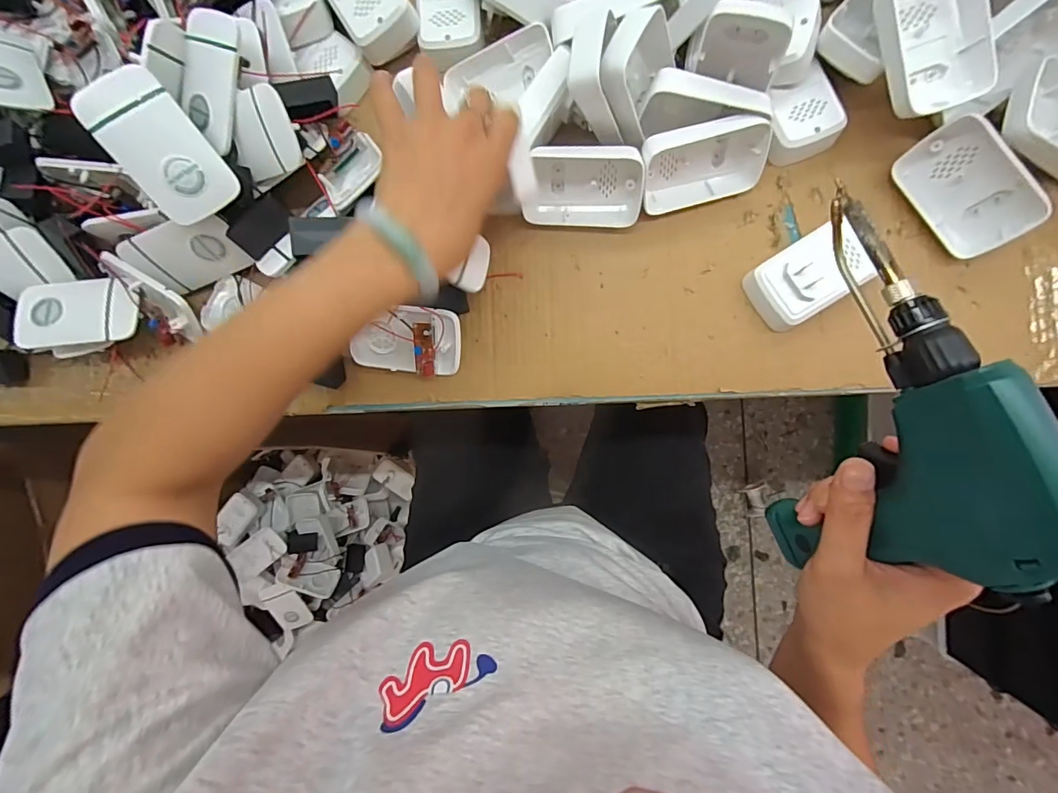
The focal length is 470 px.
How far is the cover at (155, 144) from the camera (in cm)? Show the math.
Opposite edges: (98, 78), (215, 214)
Real span ≈ 13.1 cm
Apparent span = √((215 − 98)² + (214 − 78)²) = 179 px
Depth = focal length × real span / apparent span = 470 × 13.1 / 179 = 34.4 cm
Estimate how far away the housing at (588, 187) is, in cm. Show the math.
Opposite edges: (516, 193), (643, 193)
Real span ≈ 10.4 cm
Apparent span = 643 − 516 = 127 px
Depth = focal length × real span / apparent span = 470 × 10.4 / 127 = 38.5 cm
